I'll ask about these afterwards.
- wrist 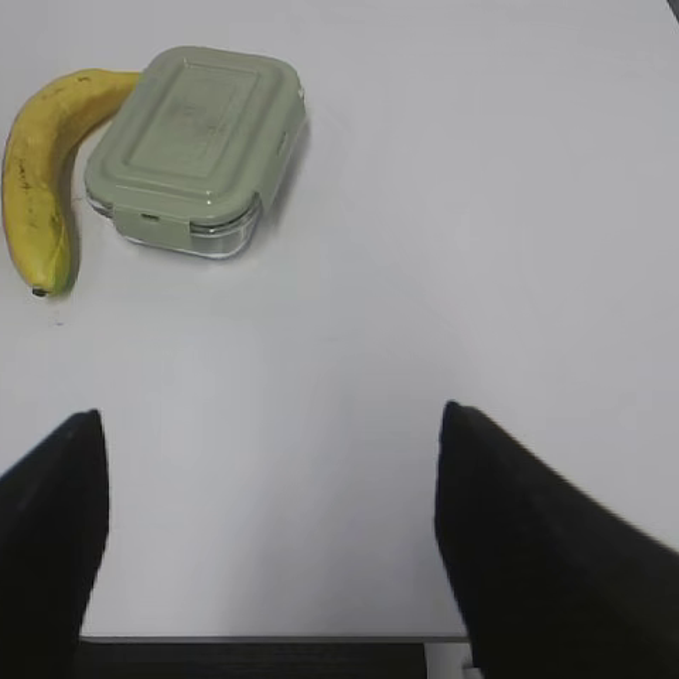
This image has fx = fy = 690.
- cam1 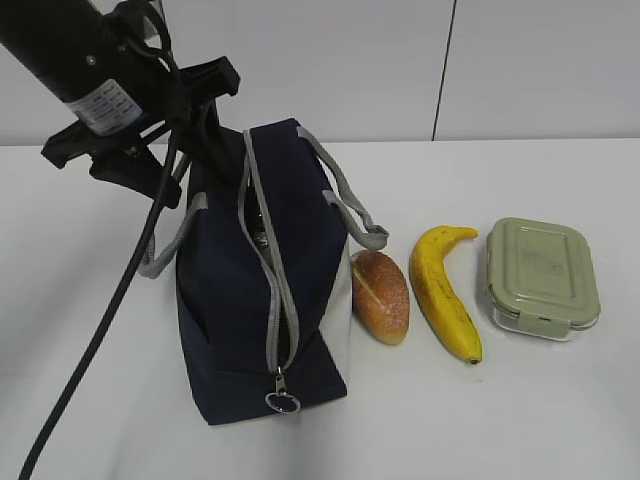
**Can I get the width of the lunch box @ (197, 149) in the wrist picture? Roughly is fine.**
Roughly 11 cm.

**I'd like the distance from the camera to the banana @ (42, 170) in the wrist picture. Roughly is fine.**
Maybe 43 cm.

